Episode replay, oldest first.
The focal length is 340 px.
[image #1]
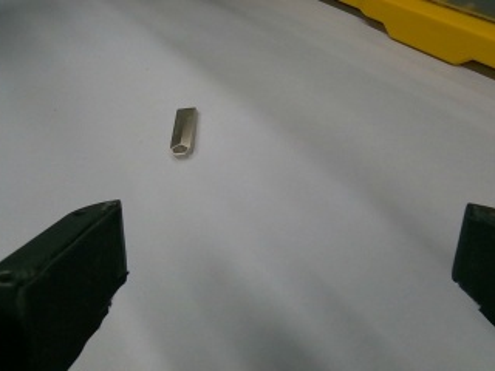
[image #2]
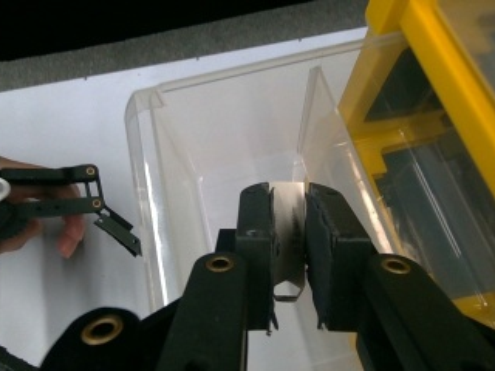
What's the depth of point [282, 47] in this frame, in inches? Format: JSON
{"estimate_in": 15.7}

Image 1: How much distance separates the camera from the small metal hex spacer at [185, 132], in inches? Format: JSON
{"estimate_in": 7.8}

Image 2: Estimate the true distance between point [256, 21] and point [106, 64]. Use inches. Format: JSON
{"estimate_in": 21.5}

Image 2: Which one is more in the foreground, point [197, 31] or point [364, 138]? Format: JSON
{"estimate": "point [364, 138]"}

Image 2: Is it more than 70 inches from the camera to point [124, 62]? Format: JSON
{"estimate": false}

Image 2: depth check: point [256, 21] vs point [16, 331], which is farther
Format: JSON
{"estimate": "point [256, 21]"}

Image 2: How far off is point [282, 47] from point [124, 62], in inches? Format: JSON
{"estimate_in": 35.6}

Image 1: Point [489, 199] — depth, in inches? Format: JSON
{"estimate_in": 6.0}

